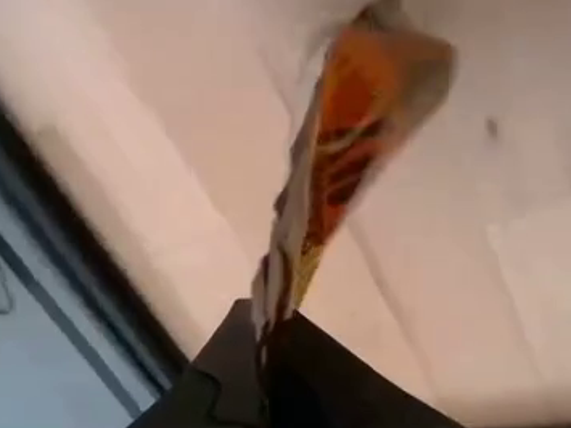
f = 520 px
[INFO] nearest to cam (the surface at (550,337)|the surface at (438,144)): surface at (438,144)
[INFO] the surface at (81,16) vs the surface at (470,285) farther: surface at (470,285)
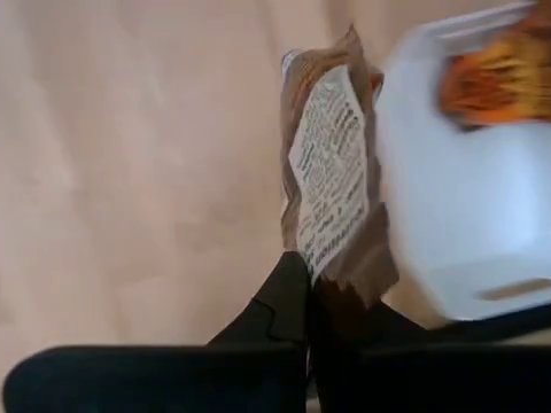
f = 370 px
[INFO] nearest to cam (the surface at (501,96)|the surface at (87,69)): surface at (501,96)
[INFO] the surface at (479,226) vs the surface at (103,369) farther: surface at (479,226)
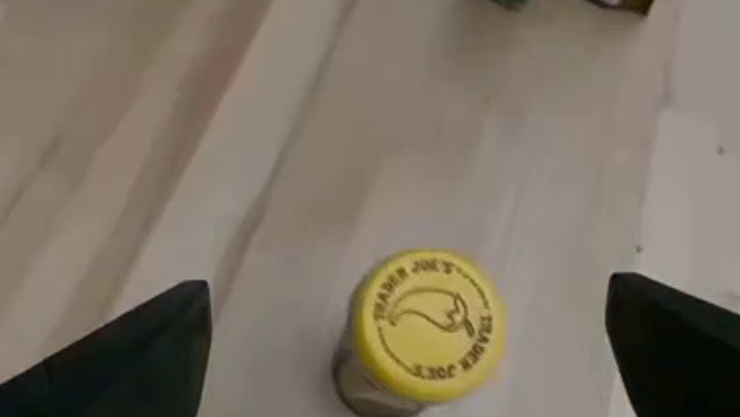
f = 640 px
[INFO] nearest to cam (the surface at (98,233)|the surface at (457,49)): surface at (98,233)
